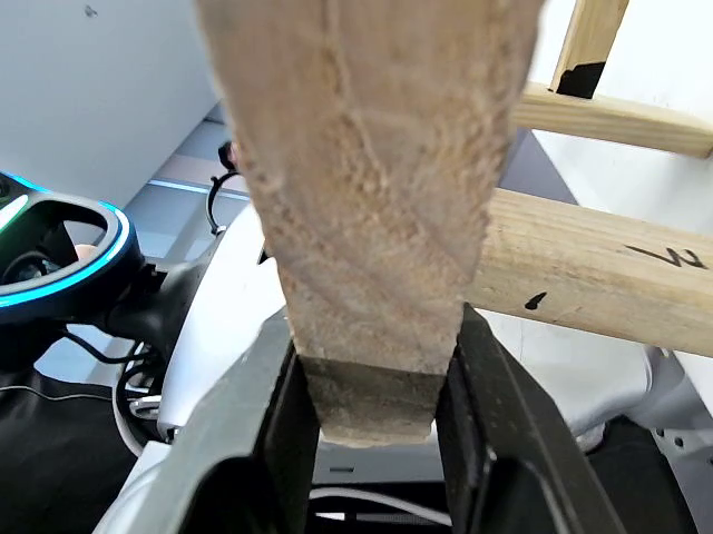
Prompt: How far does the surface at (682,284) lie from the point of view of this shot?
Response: Around 107 millimetres.

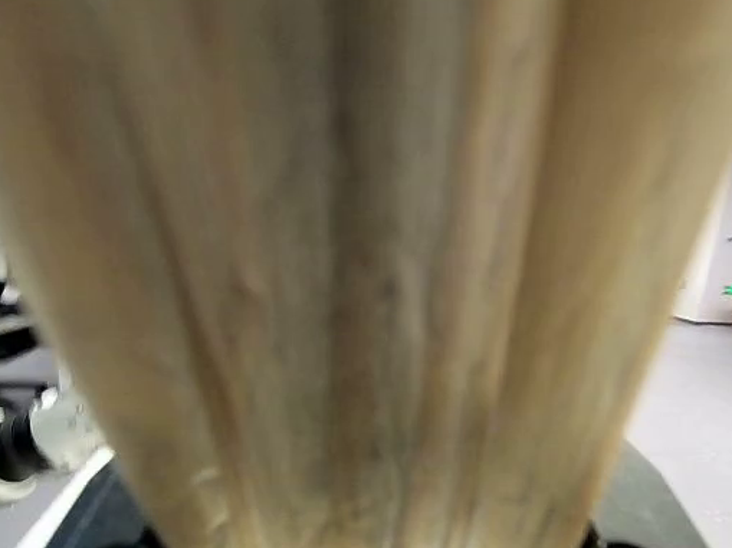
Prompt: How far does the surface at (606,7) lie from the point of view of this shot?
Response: Around 37 millimetres.

